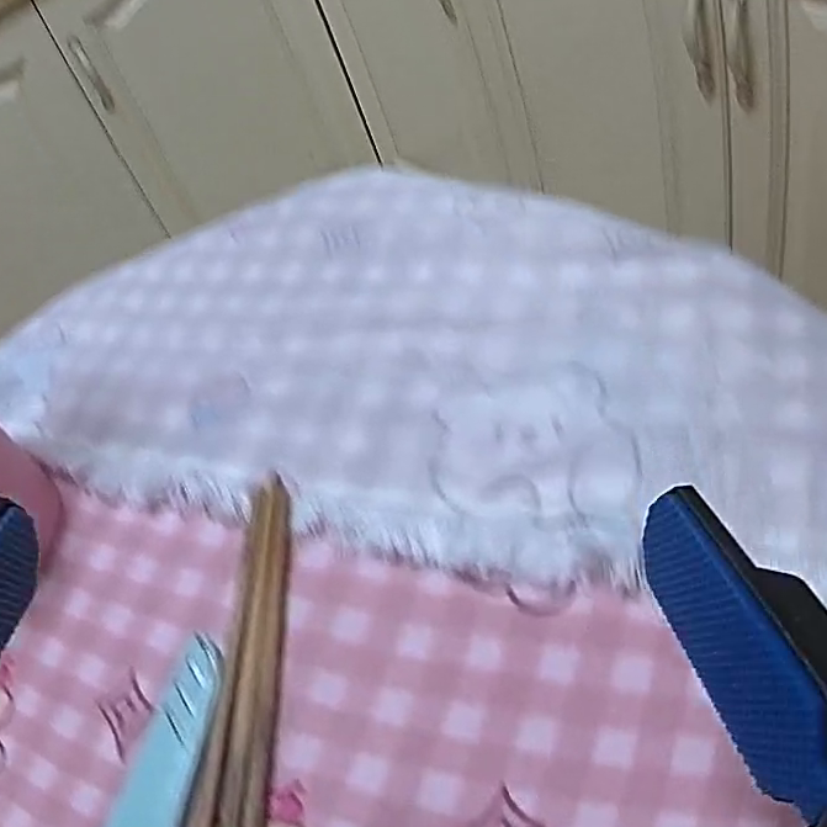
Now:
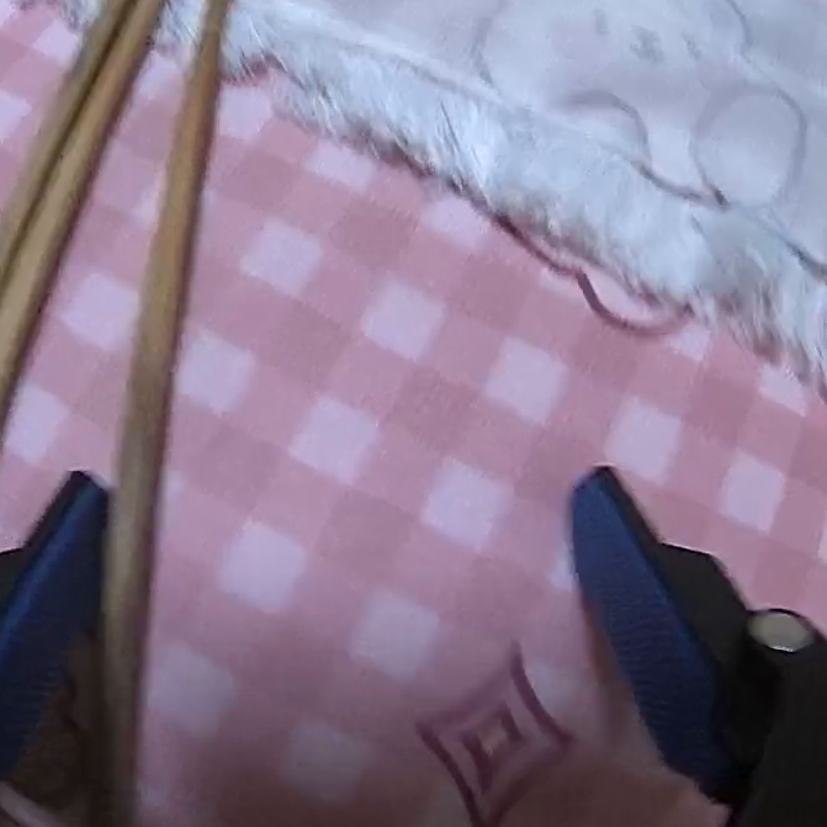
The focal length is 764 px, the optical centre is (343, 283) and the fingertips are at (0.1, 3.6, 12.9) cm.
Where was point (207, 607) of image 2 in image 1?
[344, 798]
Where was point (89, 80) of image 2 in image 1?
[254, 559]
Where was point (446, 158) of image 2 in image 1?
[420, 552]
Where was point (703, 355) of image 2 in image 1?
[588, 609]
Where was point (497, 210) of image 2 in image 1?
[453, 570]
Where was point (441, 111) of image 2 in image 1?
[413, 528]
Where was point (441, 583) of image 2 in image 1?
[458, 760]
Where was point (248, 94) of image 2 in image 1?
[317, 543]
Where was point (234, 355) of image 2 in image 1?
[336, 678]
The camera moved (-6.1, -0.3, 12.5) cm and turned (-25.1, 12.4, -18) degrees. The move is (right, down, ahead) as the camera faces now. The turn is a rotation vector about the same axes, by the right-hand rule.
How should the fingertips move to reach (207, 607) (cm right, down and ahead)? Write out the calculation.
Same point in image 1: (344, 798)
Lens distortion: too large to triangulate
Estimated depth ≈ 11.3 cm
Right of the camera ≈ -2.2 cm
Down from the camera ≈ 5.2 cm
Offset = (right, down, depth) − fingertips = (-2.2, 5.2, 11.3) − (0.1, 3.6, 12.9) = (-2.3, 1.6, -1.6) cm
Between the fingers? maybe
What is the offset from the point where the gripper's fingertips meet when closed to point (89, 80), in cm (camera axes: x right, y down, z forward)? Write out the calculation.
Same point in image 1: (254, 559)
Lens distortion: too large to triangulate
Estimated depth ≈ 15.2 cm
Right of the camera ≈ -5.4 cm
Down from the camera ≈ -4.3 cm
Offset = (right, down, depth) − fingertips = (-5.4, -4.3, 15.2) − (0.1, 3.6, 12.9) = (-5.5, -7.9, 2.3) cm
Between the fingers? no
